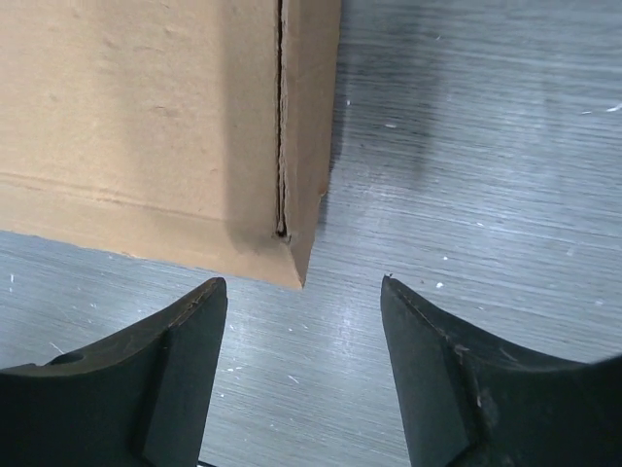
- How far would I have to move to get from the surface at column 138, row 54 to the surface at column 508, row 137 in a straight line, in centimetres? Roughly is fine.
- 15 cm
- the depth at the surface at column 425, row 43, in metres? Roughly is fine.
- 0.15 m
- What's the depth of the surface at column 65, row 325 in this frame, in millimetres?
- 332 mm
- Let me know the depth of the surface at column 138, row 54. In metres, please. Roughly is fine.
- 0.12 m
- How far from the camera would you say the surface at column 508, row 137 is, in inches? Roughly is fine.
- 6 in
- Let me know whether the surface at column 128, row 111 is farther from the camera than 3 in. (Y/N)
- Y
